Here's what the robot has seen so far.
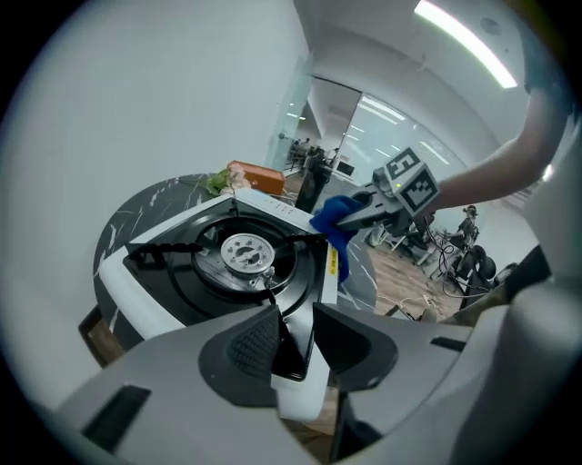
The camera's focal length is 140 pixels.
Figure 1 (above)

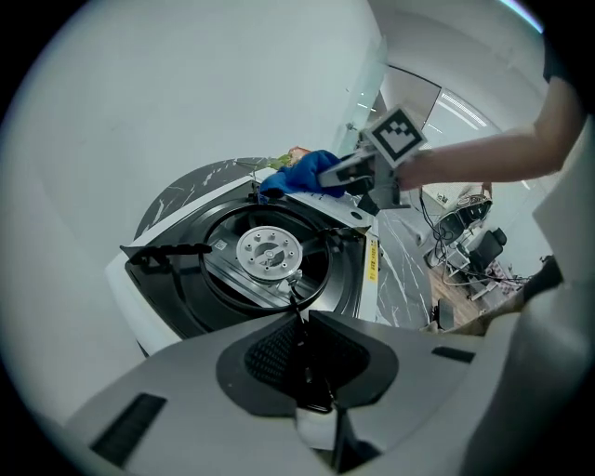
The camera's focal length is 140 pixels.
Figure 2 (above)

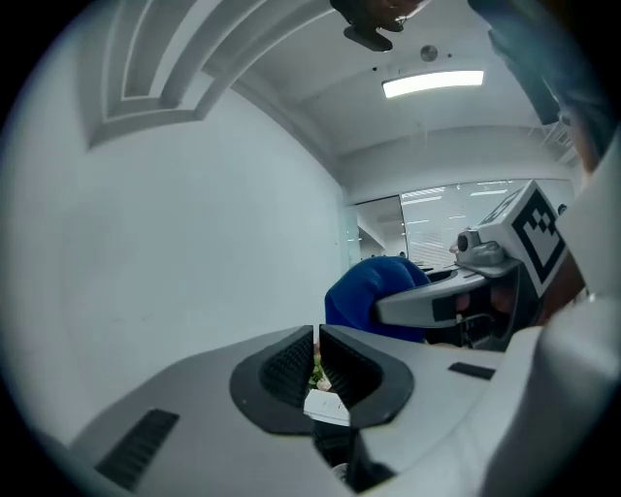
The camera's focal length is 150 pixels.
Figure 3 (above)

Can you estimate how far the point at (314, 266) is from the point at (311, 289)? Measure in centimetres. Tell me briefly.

About 24.2 cm apart.

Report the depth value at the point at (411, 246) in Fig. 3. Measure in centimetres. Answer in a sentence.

Its depth is about 242.3 cm.

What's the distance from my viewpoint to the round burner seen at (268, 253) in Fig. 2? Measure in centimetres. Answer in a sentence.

That's 14.0 cm.

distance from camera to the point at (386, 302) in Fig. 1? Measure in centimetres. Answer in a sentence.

The depth is 129.9 cm.

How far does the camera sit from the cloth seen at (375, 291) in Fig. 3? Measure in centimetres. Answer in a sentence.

Its depth is about 12.0 cm.

